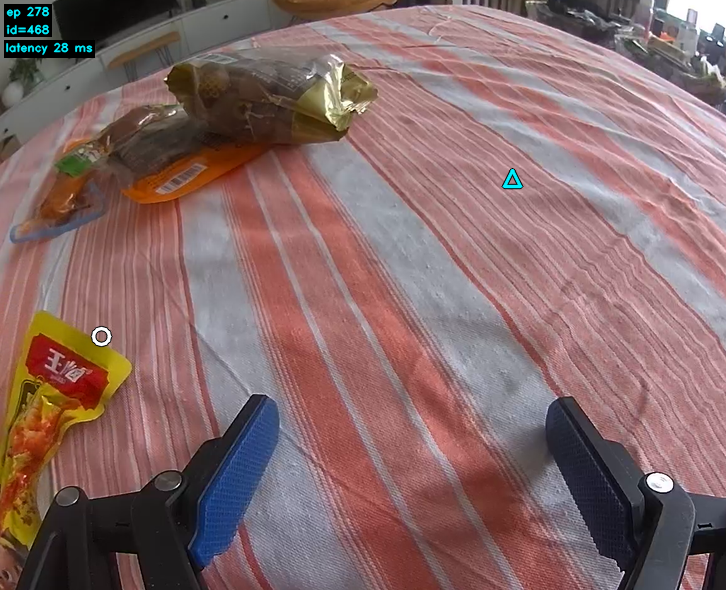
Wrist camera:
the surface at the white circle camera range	15.1 cm
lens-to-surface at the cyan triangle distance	18.5 cm
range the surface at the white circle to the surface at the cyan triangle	21.8 cm
